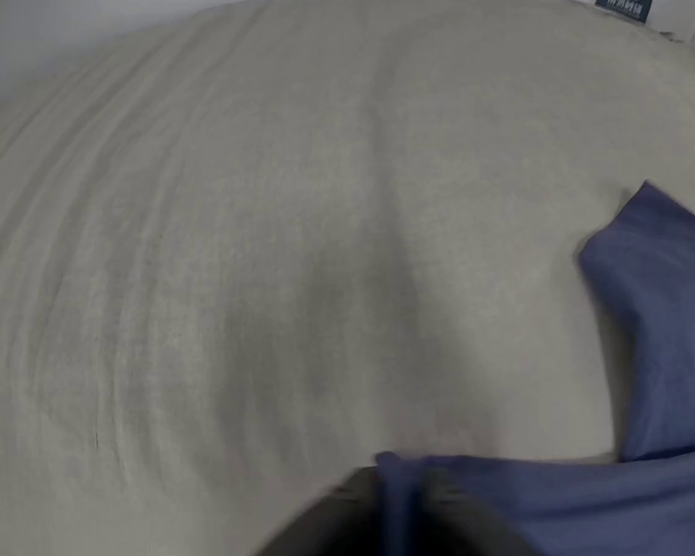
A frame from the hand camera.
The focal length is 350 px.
How far away does the surface at column 496, row 186 sit from the point where this was shot? Answer in a sentence.
The distance from the camera to the surface at column 496, row 186 comes out to 0.167 m.
Find the distance between the surface at column 473, row 52 and the surface at column 470, row 297. Answer in a sentence.
The distance from the surface at column 473, row 52 to the surface at column 470, row 297 is 0.263 m.
Give me the direct distance from the surface at column 124, row 318 to the surface at column 129, row 144. Reply in plain English.
Straight-line distance, the surface at column 124, row 318 to the surface at column 129, row 144: 0.159 m.
is the camera less than 0.12 m away from the surface at column 473, row 52
(Y/N)
N
What's the camera's distance to the surface at column 124, row 318? Answer in a sentence.
The camera depth at the surface at column 124, row 318 is 0.145 m.
